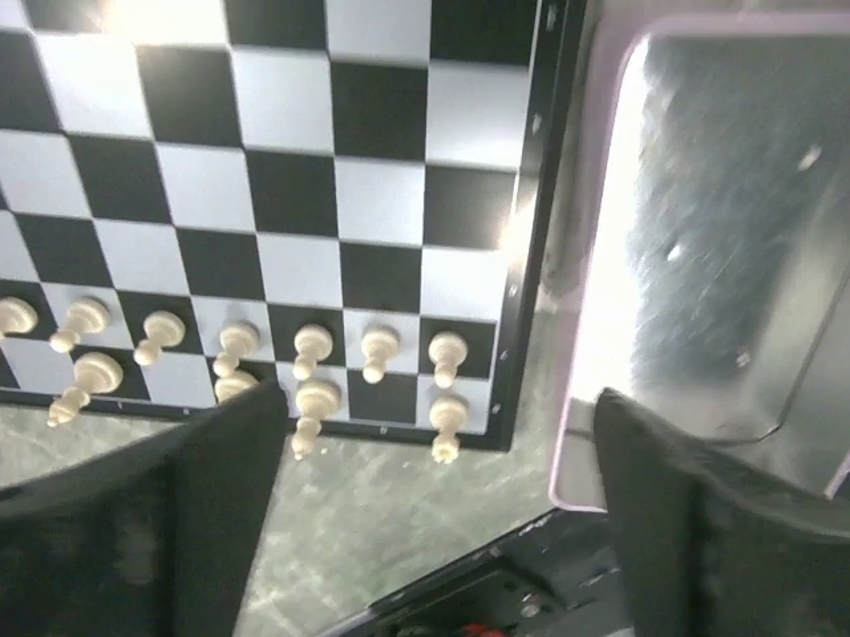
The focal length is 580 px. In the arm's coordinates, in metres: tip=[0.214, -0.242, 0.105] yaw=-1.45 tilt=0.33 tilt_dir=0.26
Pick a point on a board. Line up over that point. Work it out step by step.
Board: at (258, 162)
Where the gripper would land: (457, 254)
Offset right in the picture ≈ -0.070 m
Offset up in the picture ≈ 0.035 m
Picture right, in the arm's axes = (cos(yaw), sin(yaw)) = (cos(-1.45), sin(-1.45)) = (0.121, -0.993)
Picture up, in the arm's axes = (-sin(yaw), cos(yaw)) = (0.993, 0.121)
Move = offset right * picture right + offset up * picture up = -0.070 * (0.121, -0.993) + 0.035 * (0.993, 0.121) = (0.026, 0.074) m
Goal = tip + move = (0.214, -0.242) + (0.026, 0.074) = (0.240, -0.168) m
Distance to move = sqrt(0.026^2 + 0.074^2) = 0.078 m
Already lined up (within 0.02 m)? 0.078 >= 0.02, so no
